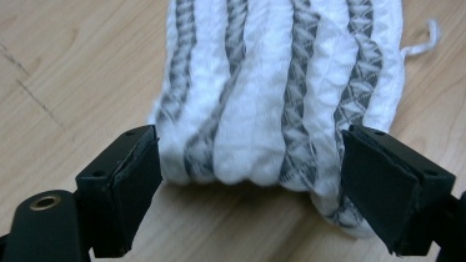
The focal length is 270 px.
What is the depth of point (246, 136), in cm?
10.5
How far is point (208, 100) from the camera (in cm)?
12.7
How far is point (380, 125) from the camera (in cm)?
11.8
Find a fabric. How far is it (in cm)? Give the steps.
Location: (285, 69)
Edges: (165, 80), (391, 120)
Apparent size = sqrt((391 - 165)^2 + (120 - 80)^2) = 230 px
Real size: about 11.4 cm
Distance = focal length * real size / apparent size = 270 * 11.4 / 230 = 13.4 cm
